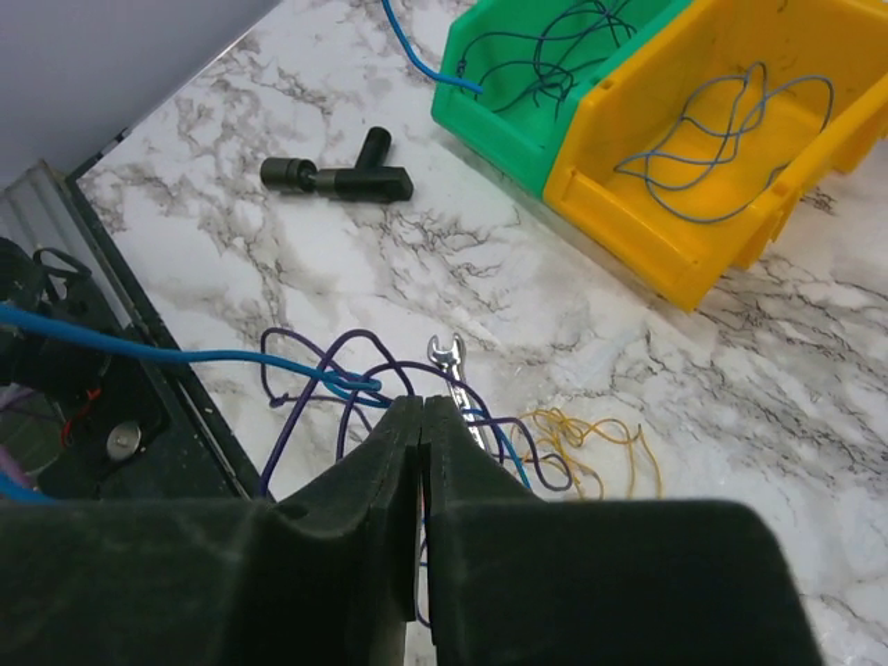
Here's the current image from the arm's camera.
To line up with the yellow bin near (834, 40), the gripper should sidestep right.
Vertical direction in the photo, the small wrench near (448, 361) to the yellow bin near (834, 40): up.
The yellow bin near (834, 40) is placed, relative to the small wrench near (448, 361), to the right in this shot.
